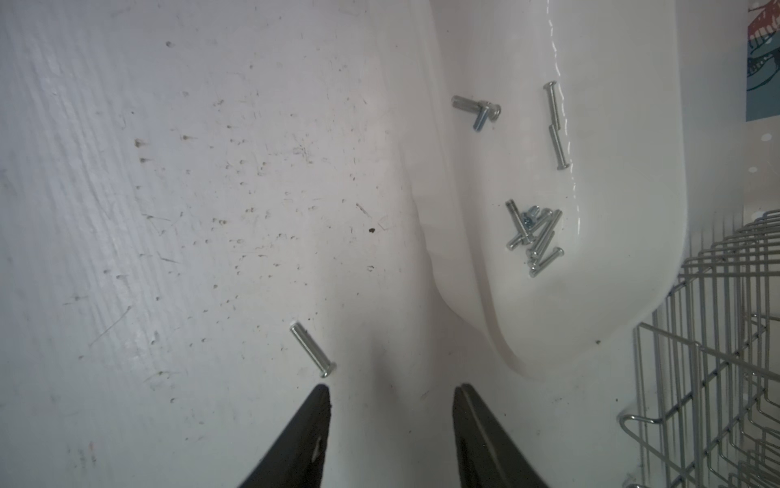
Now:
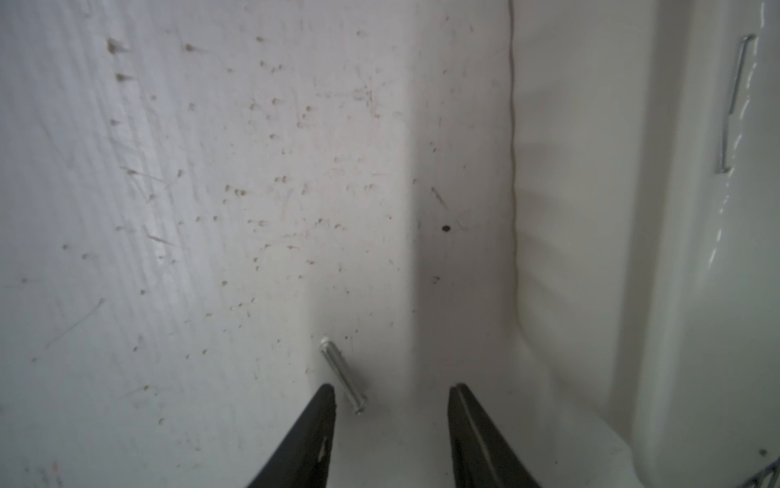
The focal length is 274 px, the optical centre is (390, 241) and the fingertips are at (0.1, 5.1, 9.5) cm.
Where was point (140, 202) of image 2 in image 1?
[155, 236]
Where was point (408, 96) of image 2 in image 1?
[330, 147]
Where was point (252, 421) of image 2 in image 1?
[242, 395]
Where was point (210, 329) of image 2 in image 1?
[207, 322]
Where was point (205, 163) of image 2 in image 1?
[198, 205]
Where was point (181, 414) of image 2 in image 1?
[187, 393]
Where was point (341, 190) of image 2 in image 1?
[292, 212]
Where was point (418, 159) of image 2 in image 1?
[343, 186]
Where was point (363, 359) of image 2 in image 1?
[325, 335]
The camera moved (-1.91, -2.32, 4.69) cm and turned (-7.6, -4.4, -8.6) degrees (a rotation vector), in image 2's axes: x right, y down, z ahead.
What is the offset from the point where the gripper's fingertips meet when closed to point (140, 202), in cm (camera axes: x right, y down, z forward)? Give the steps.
Same point in image 1: (155, 236)
Lens distortion: small
Without the rotation = (155, 236) rotated by (7.6, 4.4, 8.6) degrees = (191, 169)
Parallax in x = 191 - 140 = 51 px
Pixels from centre = 191 - 390 = -199 px
Depth = (focal length × move right - pixels from centre × move ahead) / parallax = (274 × (-1.91) - (-199) × 4.69) / 51 = (-523.34 - (-933.31)) / 51 = 409.97 / 51 = 8.0 cm
Right of the camera = (x - centre x) × depth / focal length = (140 - 390) × 8.0 / 274 = -7.3 cm
Down from the camera = (y - centre y) × depth / focal length = (202 - 241) × 8.0 / 274 = -1.1 cm
Offset = (right, down, depth) - fingertips = (-7.3, -1.1, 8.0) - (0.1, 5.1, 9.5) = (-7.4, -6.2, -1.5) cm
Between the fingers? no
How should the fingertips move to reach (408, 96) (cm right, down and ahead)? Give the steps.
Same point in image 1: (330, 147)
Lens distortion: small
Without the rotation = (330, 147) rotated by (7.6, 4.4, 8.6) degrees = (367, 99)
Parallax in x = 367 - 408 = -41 px
Pixels from centre = 367 - 390 = -23 px
Depth = (focal length × move right - pixels from centre × move ahead) / parallax = (274 × (-1.91) - (-23) × 4.69) / (-41) = (-523.34 - (-107.87)) / (-41) = -415.47 / (-41) = 10.1 cm
Right of the camera ≈ 0.7 cm
Down from the camera ≈ -5.0 cm
Offset = (right, down, depth) - fingertips = (0.7, -5.0, 10.1) - (0.1, 5.1, 9.5) = (0.6, -10.1, 0.6) cm
Between the fingers? no
